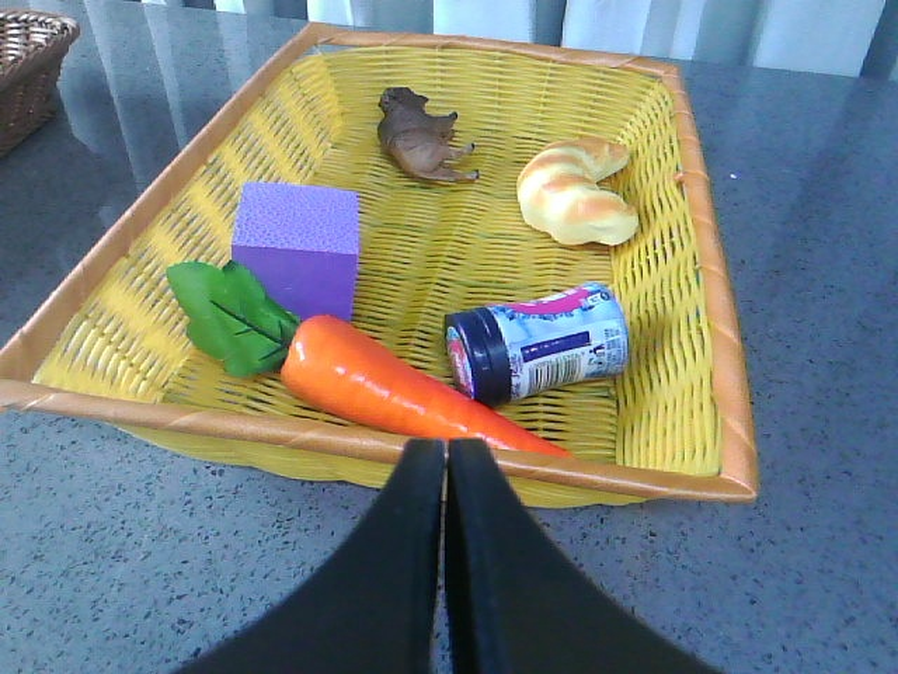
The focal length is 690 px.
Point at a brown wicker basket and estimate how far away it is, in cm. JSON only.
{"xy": [35, 38], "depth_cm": 54.4}
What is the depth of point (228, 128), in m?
0.412
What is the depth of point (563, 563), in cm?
7.6
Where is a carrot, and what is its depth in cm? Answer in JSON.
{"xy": [341, 371], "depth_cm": 31.0}
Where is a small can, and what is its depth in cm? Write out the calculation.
Location: (519, 350)
Opposite edges: (452, 364), (625, 325)
Span in pixels = sqrt((625 - 452)^2 + (364 - 325)^2) = 177 px
Physical span: about 8.4 cm
Distance = focal length * physical span / span in pixels = 690 * 8.4 / 177 = 32.7 cm
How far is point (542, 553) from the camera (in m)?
0.078
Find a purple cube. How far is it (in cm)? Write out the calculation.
Location: (295, 239)
Opposite edges: (231, 246), (359, 255)
Span in pixels = sqrt((359 - 231)^2 + (255 - 246)^2) = 128 px
Physical span: about 5.9 cm
Distance = focal length * physical span / span in pixels = 690 * 5.9 / 128 = 31.8 cm
